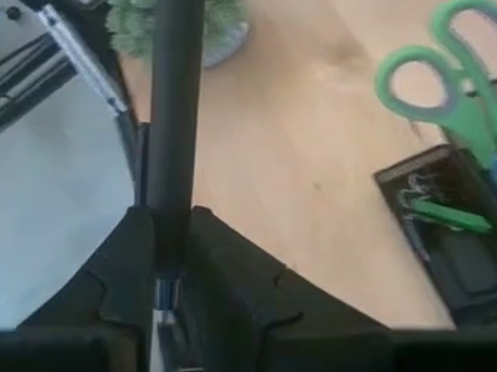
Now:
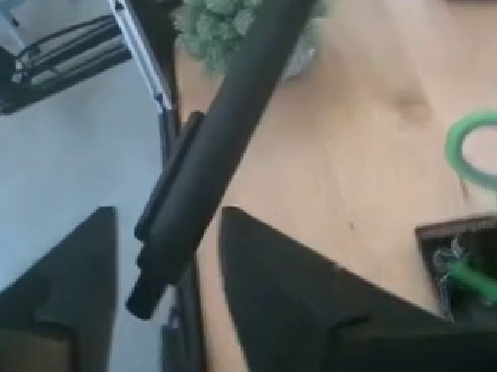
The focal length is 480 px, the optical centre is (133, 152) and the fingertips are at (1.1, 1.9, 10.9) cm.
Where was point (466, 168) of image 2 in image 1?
[402, 106]
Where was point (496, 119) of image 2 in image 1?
[415, 54]
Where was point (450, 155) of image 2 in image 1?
[383, 97]
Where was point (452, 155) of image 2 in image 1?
[384, 96]
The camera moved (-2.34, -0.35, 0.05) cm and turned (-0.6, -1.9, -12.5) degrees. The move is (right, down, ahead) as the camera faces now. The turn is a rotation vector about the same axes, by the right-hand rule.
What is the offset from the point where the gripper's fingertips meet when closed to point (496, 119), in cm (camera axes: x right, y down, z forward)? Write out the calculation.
In image 1: (415, 54)
Lens distortion: small
Without the rotation = (415, 54) rotated by (0.6, 1.9, 12.5) degrees = (453, 113)
Shift in x = 453 - 496 = -43 px
Pixels from centre = 453 - 133 = 320 px
Depth = (focal length · move right - pixels from centre · move ahead) / shift = (480 · (-2.34) - 320 · 0.05) / (-43) = (-1123.2 - 16) / (-43) = -1139.2 / (-43) = 26.5 cm
Right of the camera ≈ 20.3 cm
Down from the camera ≈ -1.8 cm
Offset = (right, down, depth) - fingertips = (20.3, -1.8, 26.5) - (1.1, 1.9, 10.9) = (19.2, -3.7, 15.6) cm
Is that point where the fingertips would close? no
